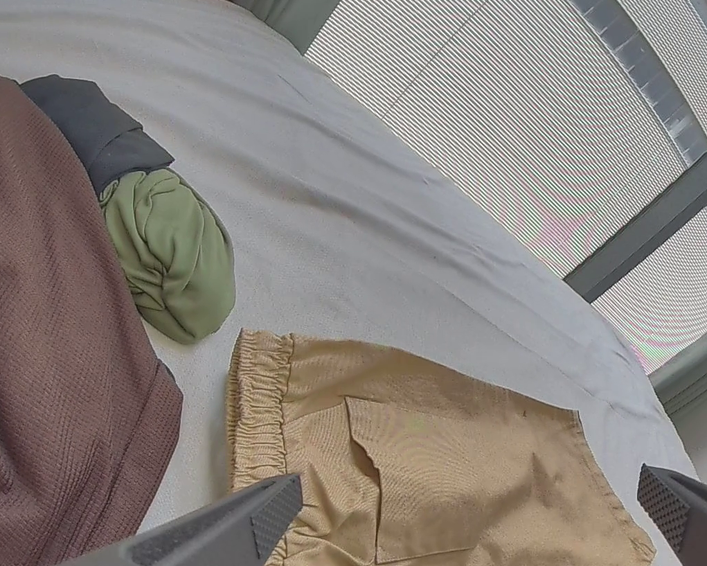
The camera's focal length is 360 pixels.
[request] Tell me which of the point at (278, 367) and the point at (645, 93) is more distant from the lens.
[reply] The point at (645, 93)
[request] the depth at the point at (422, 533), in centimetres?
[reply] About 18.7 centimetres
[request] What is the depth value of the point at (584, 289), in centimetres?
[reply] About 124.3 centimetres
